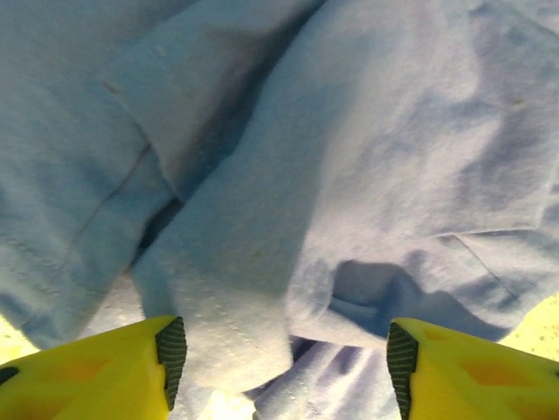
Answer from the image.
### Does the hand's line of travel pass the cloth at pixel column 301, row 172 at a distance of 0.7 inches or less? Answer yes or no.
no

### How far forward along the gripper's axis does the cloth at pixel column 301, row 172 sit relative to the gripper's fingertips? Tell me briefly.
The cloth at pixel column 301, row 172: 1.2 inches.

